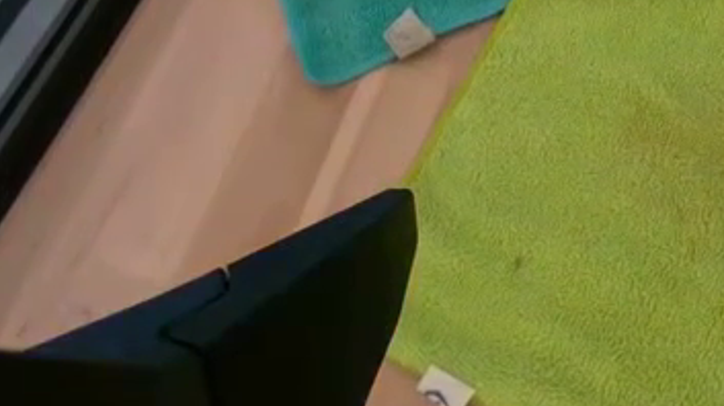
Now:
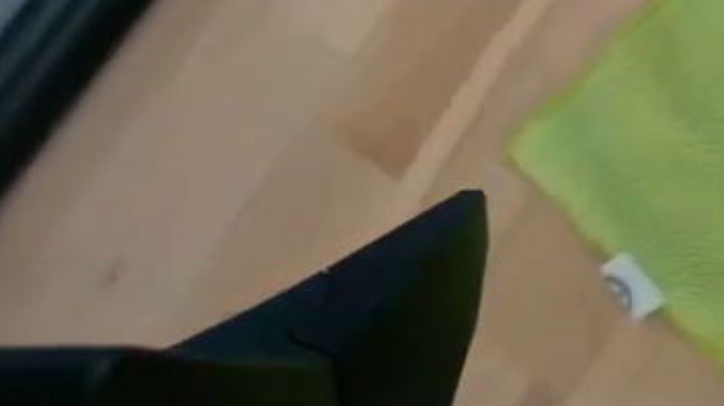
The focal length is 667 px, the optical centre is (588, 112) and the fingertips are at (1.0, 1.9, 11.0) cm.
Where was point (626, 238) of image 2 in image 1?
[432, 354]
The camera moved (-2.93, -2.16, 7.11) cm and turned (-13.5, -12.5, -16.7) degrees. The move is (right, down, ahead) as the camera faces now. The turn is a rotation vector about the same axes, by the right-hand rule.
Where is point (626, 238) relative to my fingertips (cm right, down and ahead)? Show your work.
Match in image 1: (432, 354)
Lens distortion: small
With the camera's turn undone = (432, 354) rotated by (13.5, 12.5, 16.7) degrees = (547, 154)
Shift in y = 154 − 238 = -84 px
Pixels from centre = 154 − 112 = 42 px
Depth = (focal length × move down − pixels from centre × move ahead) / shift = (667 × (-2.16) − 42 × 7.11) / (-84) = (-1440.72 − 298.62) / (-84) = -1739.34 / (-84) = 20.7 cm
Right of the camera = (x − centre x) × depth / focal length = (626 − 588) × 20.7 / 667 = 1.2 cm
Down from the camera = (y − centre y) × depth / focal length = (238 − 112) × 20.7 / 667 = 3.9 cm
From the fingertips = (right, down, depth) − fingertips = (1.2, 3.9, 20.7) − (1.0, 1.9, 11.0) = (0.2, 2.0, 9.7) cm
Would the fingertips close on that exact spot? no
